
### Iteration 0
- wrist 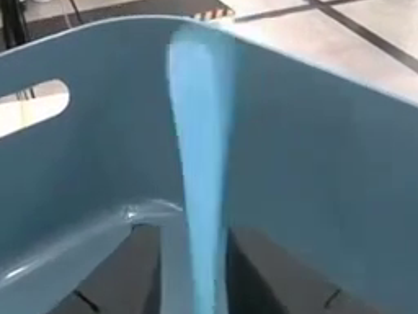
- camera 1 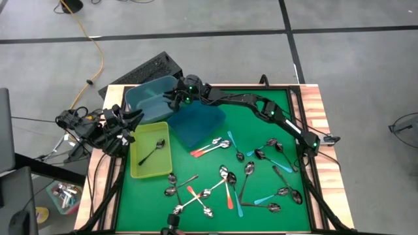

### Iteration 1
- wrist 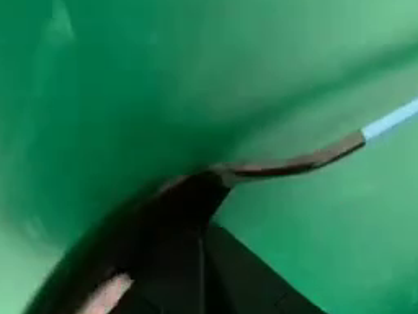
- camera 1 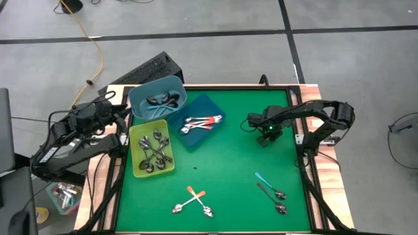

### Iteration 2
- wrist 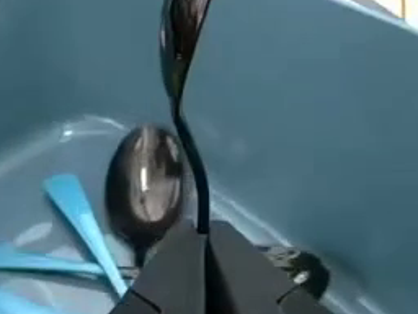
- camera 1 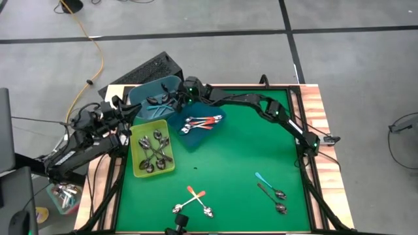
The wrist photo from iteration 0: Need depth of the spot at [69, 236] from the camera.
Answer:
309 mm
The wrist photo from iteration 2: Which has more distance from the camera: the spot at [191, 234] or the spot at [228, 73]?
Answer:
the spot at [228, 73]
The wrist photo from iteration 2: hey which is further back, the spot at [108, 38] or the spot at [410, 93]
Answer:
the spot at [108, 38]
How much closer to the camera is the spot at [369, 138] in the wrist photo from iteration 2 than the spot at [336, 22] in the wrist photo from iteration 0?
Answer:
2337 mm
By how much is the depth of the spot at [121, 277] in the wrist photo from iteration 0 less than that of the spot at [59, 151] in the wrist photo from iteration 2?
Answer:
226 mm
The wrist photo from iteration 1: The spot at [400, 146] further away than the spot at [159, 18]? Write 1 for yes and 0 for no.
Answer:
1
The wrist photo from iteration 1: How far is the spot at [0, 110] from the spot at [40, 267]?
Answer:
37 mm
